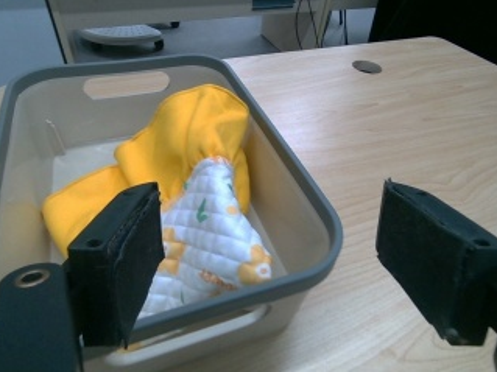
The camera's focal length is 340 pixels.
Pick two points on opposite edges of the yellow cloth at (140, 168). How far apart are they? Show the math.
Actual span ≈ 14.6 cm
Edges: (64, 187), (241, 144)
Span in pixels = √((241 − 64)² + (187 − 144)²) = 182 px
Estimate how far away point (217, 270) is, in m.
0.193
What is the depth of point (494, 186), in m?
0.366
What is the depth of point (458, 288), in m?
0.070
